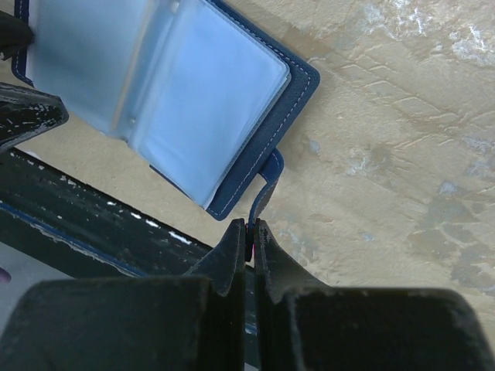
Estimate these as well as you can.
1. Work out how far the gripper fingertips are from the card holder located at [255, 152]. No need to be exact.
4 cm.
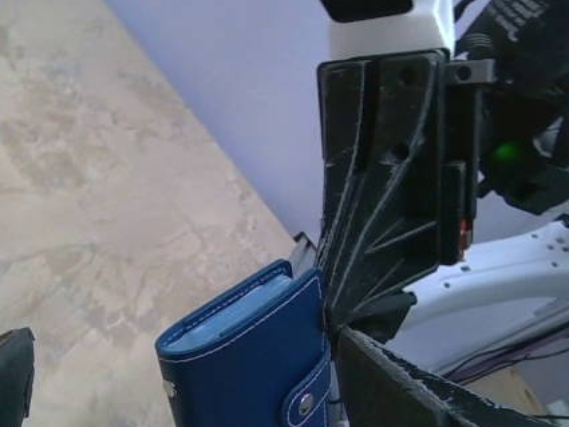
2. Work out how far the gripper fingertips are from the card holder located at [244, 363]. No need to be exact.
4 cm.
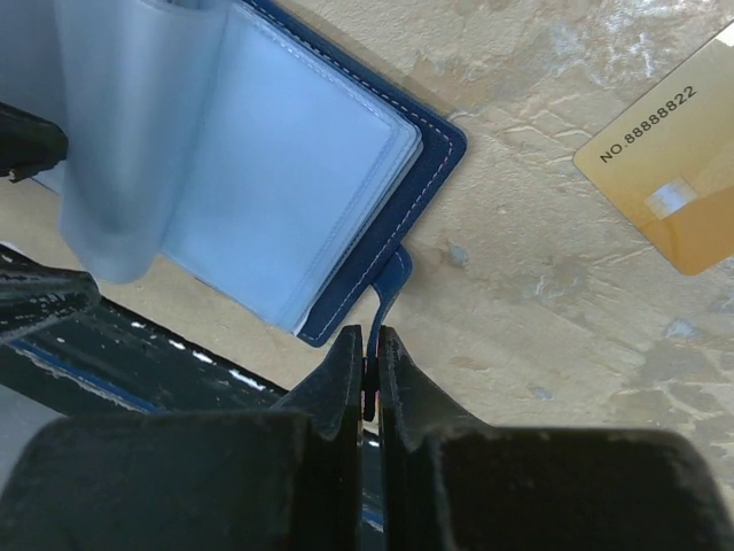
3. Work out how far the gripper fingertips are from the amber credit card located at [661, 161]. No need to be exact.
10 cm.
